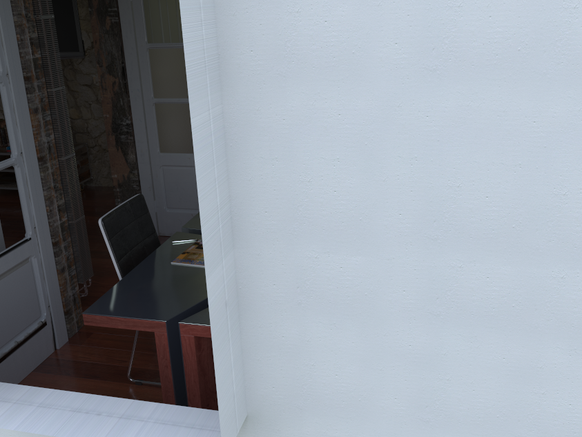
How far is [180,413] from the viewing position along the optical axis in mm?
2015

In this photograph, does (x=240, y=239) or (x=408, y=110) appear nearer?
(x=408, y=110)

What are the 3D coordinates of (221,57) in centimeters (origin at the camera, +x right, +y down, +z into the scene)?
(-18, -42, 159)

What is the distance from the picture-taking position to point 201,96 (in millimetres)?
1501

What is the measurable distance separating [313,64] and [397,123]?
263 millimetres

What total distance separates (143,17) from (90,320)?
2777mm

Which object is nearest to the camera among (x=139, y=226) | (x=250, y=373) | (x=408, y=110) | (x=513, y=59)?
(x=513, y=59)

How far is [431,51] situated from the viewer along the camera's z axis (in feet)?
4.75

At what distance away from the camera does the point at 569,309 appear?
5.22 ft

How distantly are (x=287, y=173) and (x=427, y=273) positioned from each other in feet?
1.52

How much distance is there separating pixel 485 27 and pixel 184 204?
398 cm

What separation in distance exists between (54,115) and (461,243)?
2661 millimetres

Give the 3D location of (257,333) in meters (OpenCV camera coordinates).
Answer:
(-0.10, 0.34, 1.87)

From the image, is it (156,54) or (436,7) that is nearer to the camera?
(436,7)

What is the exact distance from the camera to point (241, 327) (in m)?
1.88

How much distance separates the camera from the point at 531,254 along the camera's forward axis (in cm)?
156

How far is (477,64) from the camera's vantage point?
143cm

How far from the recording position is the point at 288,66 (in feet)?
5.10

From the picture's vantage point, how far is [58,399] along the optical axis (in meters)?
2.12

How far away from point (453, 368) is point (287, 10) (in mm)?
1078

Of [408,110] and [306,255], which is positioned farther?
[306,255]

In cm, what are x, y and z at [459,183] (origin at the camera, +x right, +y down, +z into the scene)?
(43, -9, 155)

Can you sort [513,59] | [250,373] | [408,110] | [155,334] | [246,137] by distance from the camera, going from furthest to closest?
[155,334], [250,373], [246,137], [408,110], [513,59]
